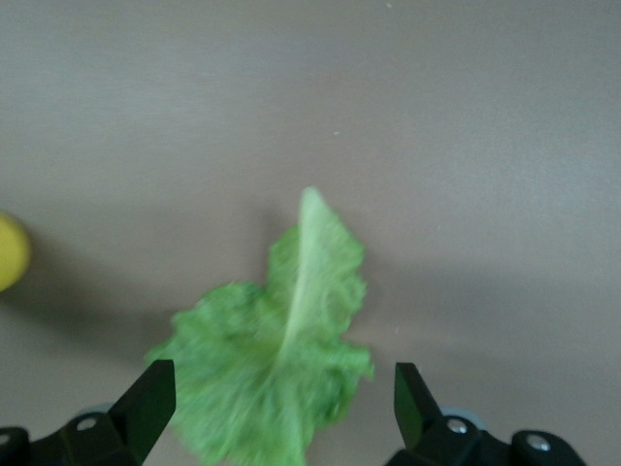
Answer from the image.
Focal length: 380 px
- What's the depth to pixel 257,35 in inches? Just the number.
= 7.8
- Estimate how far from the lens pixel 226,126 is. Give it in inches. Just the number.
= 8.0
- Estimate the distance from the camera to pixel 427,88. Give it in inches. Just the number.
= 8.1
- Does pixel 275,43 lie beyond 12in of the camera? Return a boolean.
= False
